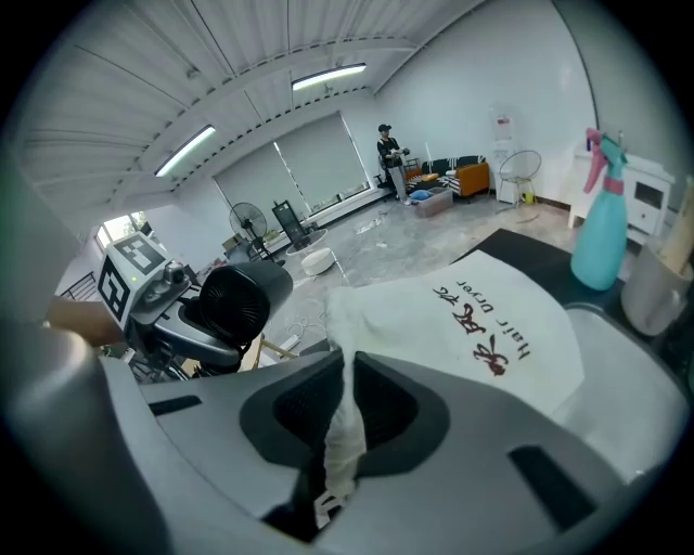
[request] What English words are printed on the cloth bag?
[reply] Hair Dryer
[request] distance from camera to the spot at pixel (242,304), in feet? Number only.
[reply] 0.4
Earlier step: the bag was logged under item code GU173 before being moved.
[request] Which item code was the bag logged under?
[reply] GU173
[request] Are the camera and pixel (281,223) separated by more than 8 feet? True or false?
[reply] true
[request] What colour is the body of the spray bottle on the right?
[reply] The spray bottle's body is turquoise blue.
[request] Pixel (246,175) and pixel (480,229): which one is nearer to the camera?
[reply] pixel (480,229)
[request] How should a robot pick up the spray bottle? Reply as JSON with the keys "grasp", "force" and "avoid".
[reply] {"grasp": "around the body or neck, keeping it upright", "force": "gentle to moderate", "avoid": "squeezing the trigger"}
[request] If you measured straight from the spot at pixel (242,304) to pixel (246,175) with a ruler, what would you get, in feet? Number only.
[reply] 14.9
